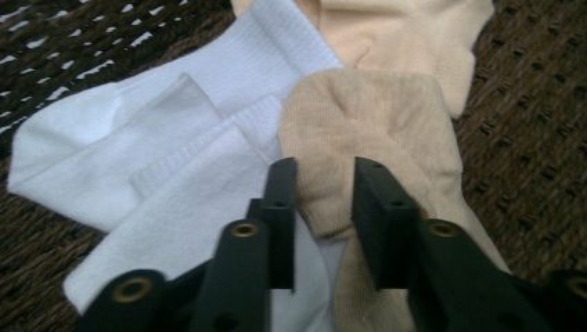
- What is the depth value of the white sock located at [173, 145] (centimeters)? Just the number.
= 11.4
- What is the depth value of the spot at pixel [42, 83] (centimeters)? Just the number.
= 14.0
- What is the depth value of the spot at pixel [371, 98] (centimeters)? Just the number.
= 12.6
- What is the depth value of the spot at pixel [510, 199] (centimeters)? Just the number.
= 13.1
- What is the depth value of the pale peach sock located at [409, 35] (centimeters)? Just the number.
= 13.9
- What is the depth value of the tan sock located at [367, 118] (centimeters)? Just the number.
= 12.3
